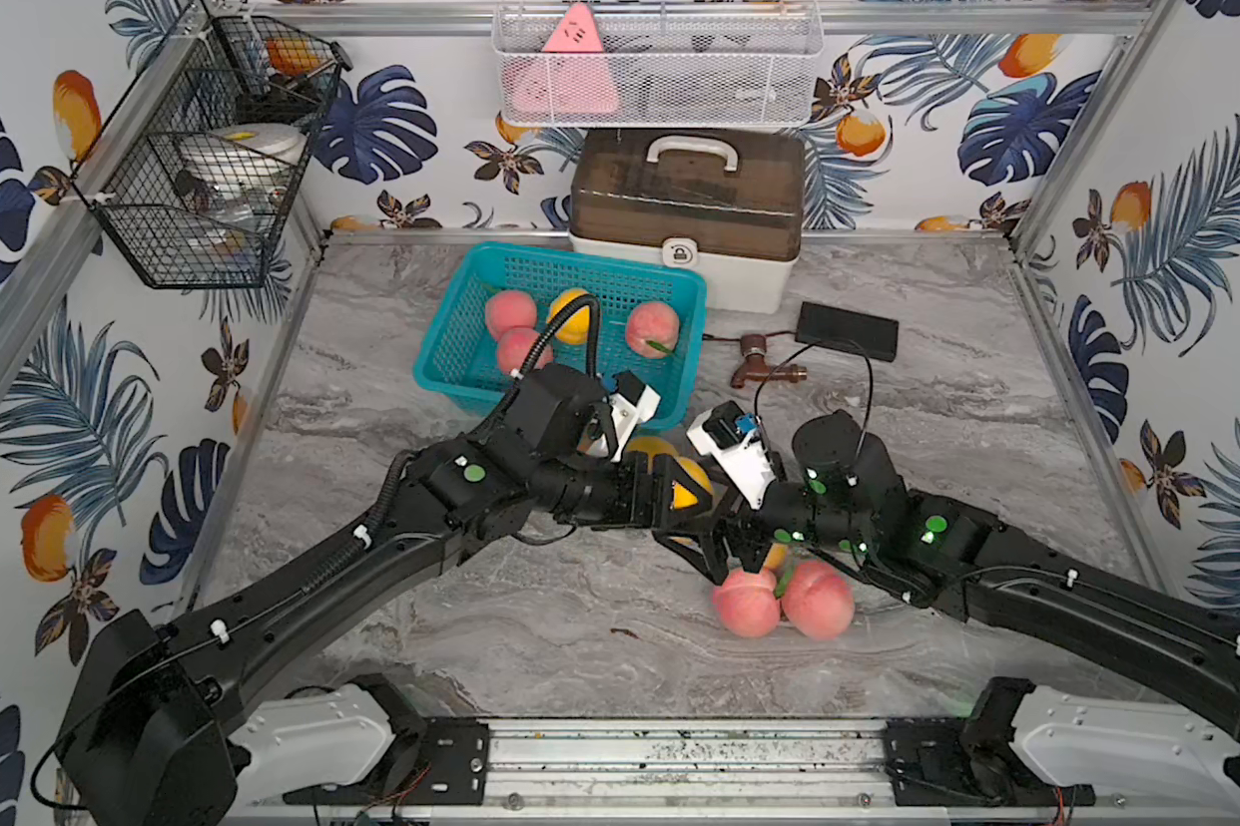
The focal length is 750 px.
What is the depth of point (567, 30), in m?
0.899
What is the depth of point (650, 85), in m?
0.974
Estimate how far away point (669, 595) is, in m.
0.872
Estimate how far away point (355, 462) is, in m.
0.979
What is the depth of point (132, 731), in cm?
43.8
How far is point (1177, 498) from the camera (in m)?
0.922
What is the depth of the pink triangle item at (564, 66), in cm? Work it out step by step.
Actual span ~ 11.6 cm
Edges: (564, 16), (564, 115)
Span in pixels = 115 - 16 = 99 px
Distance from the camera = focal length * actual span / span in pixels = 750 * 11.6 / 99 = 87.9 cm
